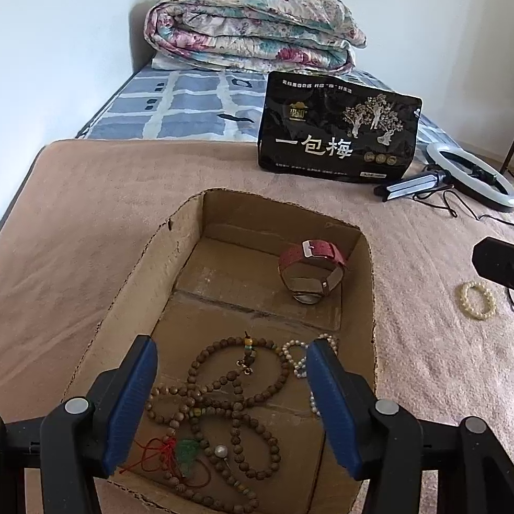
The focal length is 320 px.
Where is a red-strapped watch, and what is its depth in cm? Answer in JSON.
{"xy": [319, 253], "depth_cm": 25.5}
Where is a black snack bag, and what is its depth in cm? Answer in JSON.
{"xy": [322, 126], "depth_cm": 40.6}
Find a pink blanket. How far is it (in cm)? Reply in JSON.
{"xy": [92, 201], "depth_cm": 38.1}
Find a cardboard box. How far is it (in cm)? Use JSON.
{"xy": [206, 282], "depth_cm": 29.9}
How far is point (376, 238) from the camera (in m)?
0.375
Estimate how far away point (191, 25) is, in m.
0.808
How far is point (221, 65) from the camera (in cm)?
92.1
